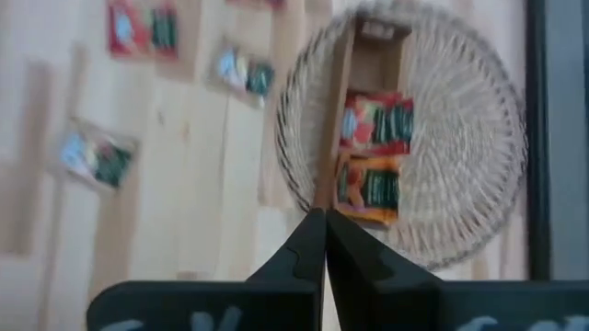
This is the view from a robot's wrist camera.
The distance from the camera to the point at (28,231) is 12.3 inches.
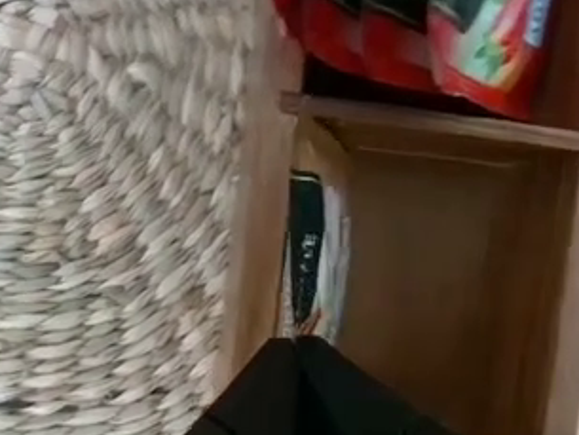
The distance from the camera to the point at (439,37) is 4.4 inches.
